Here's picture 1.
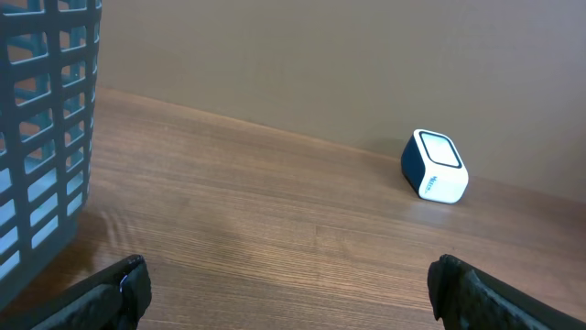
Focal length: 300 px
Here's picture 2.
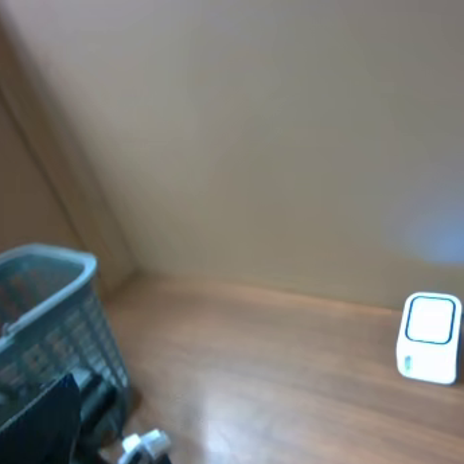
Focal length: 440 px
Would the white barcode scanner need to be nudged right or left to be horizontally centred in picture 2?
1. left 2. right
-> 1
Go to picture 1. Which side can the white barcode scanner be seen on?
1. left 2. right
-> 2
